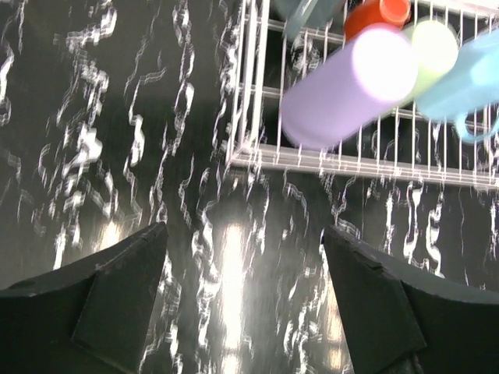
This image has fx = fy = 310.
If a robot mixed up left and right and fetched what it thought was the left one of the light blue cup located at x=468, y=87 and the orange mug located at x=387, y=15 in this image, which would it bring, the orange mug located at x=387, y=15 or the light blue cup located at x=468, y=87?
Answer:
the light blue cup
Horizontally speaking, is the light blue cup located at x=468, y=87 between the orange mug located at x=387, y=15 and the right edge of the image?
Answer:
yes
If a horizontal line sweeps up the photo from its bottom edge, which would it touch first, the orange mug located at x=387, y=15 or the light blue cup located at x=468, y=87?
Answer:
the light blue cup
